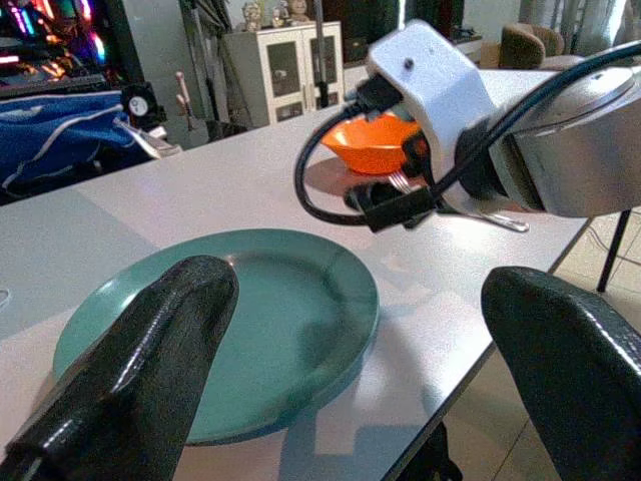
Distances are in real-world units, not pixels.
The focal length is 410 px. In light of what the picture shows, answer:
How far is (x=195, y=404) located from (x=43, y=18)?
1.307 metres

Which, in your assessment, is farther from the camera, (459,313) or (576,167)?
(459,313)

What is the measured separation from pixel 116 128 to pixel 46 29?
0.506m

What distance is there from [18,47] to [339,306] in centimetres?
116.2

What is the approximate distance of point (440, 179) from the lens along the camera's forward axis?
20.2 cm

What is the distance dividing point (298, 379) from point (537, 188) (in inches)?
6.98

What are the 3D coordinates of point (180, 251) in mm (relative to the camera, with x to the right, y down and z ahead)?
(-129, 9, 364)

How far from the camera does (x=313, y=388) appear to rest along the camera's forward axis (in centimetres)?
24.9

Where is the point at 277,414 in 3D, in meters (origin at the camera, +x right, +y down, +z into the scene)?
(-0.027, 0.100, 0.234)

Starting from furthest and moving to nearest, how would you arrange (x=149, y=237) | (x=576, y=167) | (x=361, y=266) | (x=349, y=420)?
(x=149, y=237) → (x=361, y=266) → (x=349, y=420) → (x=576, y=167)

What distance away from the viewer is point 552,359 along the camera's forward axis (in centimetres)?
7.5

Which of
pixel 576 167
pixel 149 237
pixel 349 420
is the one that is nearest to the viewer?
pixel 576 167

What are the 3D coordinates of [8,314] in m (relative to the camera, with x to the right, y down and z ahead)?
(-0.288, 0.066, 0.368)

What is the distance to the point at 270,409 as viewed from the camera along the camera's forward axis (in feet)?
0.791

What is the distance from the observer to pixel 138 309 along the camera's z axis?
7.0cm

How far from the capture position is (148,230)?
0.493 m

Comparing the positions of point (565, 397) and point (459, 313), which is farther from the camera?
point (459, 313)

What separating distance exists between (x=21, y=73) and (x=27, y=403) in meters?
1.059

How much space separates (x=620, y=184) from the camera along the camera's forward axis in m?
0.168

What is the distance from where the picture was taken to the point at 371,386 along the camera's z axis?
267 mm

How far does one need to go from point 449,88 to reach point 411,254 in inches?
8.46

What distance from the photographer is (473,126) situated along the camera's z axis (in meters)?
0.205
